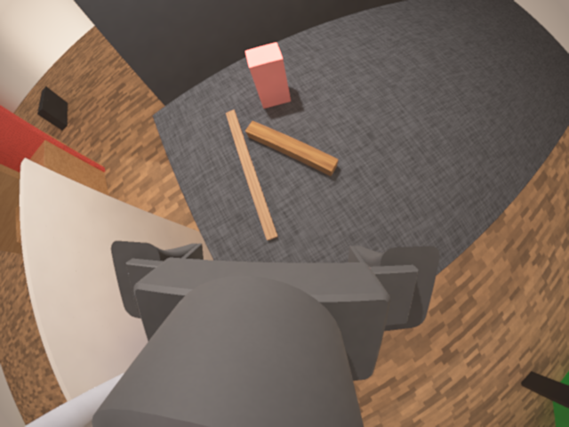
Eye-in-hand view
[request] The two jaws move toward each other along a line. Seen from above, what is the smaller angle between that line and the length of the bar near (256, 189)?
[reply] 69°
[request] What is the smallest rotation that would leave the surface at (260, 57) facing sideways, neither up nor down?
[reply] 90°
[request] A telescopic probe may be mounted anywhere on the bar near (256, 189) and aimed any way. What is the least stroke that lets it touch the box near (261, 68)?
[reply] 6cm
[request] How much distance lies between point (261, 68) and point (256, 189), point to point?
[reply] 21cm
